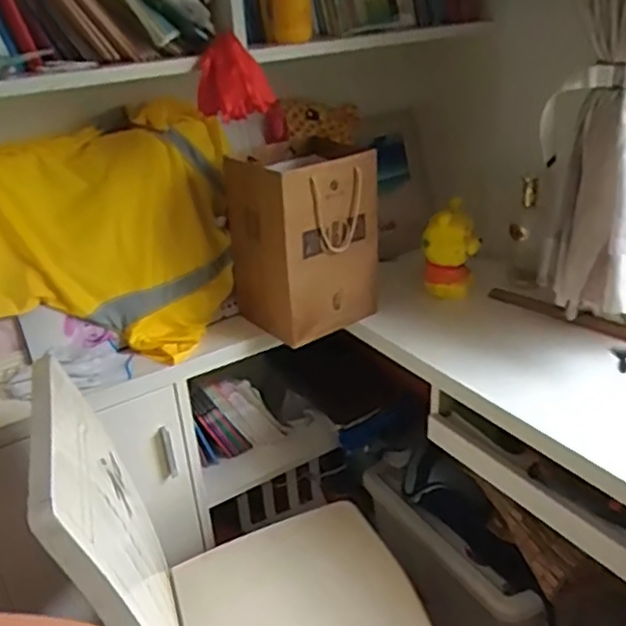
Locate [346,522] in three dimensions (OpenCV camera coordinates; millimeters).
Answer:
(70, 436, 1382)

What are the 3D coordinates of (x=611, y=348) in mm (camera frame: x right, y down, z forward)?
(543, 64, 1207)

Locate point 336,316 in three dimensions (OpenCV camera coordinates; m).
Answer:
(0.047, 0.007, 1.312)

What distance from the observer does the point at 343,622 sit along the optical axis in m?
1.360

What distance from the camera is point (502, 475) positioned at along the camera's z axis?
1139mm

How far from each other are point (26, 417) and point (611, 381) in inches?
39.08

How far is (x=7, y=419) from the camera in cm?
113.4

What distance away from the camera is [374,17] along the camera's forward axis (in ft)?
4.365

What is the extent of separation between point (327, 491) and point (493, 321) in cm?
68.1

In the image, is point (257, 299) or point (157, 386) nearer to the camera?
point (157, 386)

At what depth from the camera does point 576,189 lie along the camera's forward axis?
1173 mm

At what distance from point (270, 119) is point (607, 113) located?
2.149 ft

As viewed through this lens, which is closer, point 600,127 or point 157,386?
point 600,127

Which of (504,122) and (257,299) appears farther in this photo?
(504,122)

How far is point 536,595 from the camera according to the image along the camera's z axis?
4.217 ft

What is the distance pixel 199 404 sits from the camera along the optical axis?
4.613 ft

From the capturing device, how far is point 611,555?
101.0cm

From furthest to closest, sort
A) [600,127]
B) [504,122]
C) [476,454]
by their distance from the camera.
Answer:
[504,122]
[476,454]
[600,127]

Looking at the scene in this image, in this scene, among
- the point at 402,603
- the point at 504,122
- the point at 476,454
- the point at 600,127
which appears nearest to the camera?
the point at 600,127

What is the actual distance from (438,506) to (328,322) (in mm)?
508

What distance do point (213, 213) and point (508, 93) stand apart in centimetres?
82.6

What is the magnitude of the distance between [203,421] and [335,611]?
1.577ft

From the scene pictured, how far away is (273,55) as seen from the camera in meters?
1.193
